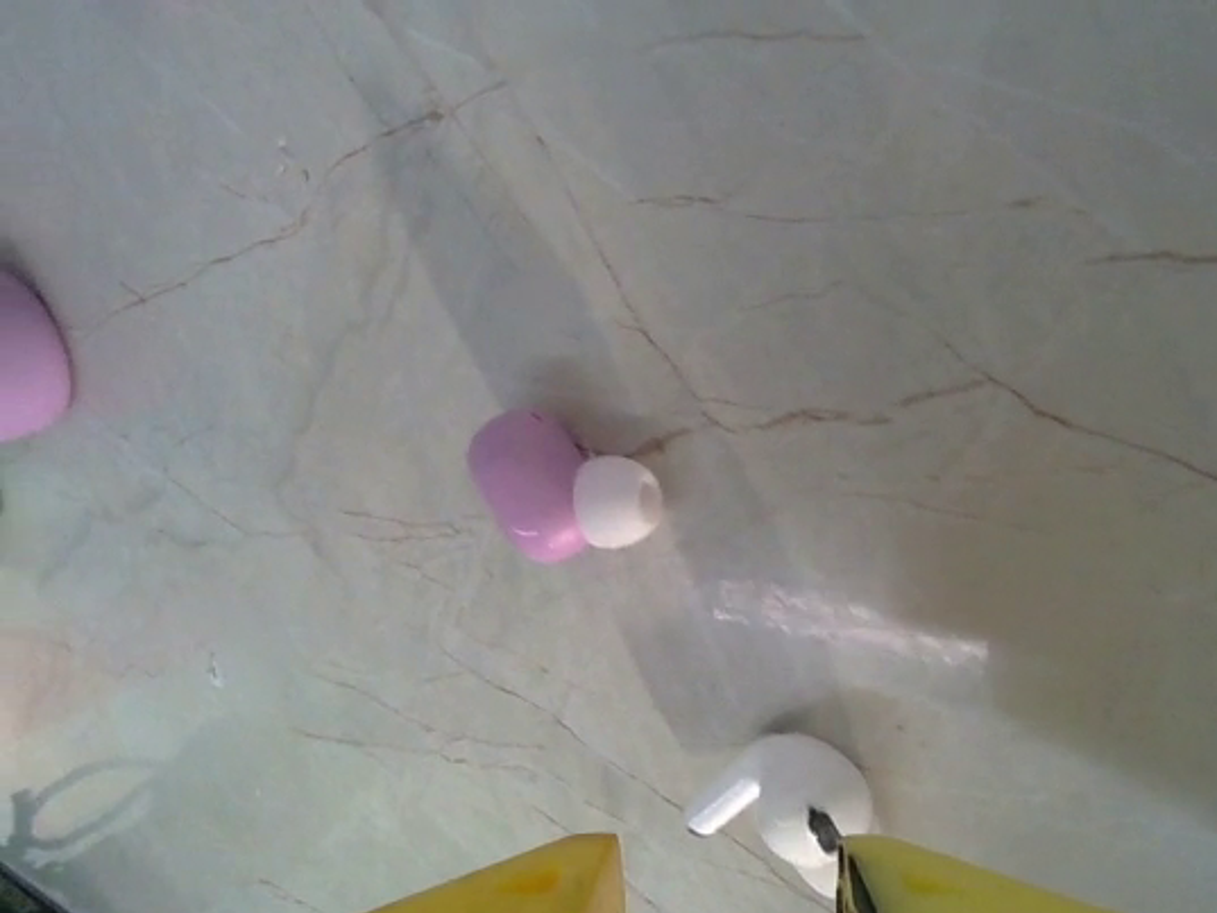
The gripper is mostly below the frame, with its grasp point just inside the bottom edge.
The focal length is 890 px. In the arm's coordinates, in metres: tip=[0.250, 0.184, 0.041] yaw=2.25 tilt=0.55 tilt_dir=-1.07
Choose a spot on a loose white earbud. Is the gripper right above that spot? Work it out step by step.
Loose white earbud: pixel (783, 800)
Where the gripper would land: (853, 732)
Error right in the image ~ -0.006 m
Error up in the image ~ -0.009 m
Image right, in the arm's axes = (cos(yaw), sin(yaw)) = (cos(2.25), sin(2.25)) = (-0.628, 0.778)
Image up, in the arm's axes = (-sin(yaw), cos(yaw)) = (-0.778, -0.628)
Move = error right * image right + error up * image up = -0.006 * (-0.628, 0.778) + (-0.009) * (-0.778, -0.628) = (0.011, 0.001) m
Goal = tip + move = (0.250, 0.184) + (0.011, 0.001) = (0.261, 0.185) m
Length of the move = sqrt(0.011**2 + 0.001**2) = 0.011 m
Lined up (within 0.02 m)? 0.011 < 0.02, so yes
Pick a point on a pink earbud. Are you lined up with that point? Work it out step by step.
Pink earbud: pixel (547, 483)
Where the gripper would land: (853, 732)
Error right in the image ~ -0.040 m
Error up in the image ~ 0.032 m
Image right, in the arm's axes = (cos(yaw), sin(yaw)) = (cos(2.25), sin(2.25)) = (-0.628, 0.778)
Image up, in the arm's axes = (-sin(yaw), cos(yaw)) = (-0.778, -0.628)
Move = error right * image right + error up * image up = -0.040 * (-0.628, 0.778) + 0.032 * (-0.778, -0.628) = (0.000, -0.051) m
Goal = tip + move = (0.250, 0.184) + (0.000, -0.051) = (0.250, 0.133) m
Length of the move = sqrt(0.000**2 + (-0.051)**2) = 0.051 m
Lined up (within 0.02 m)? 0.051 >= 0.02, so no
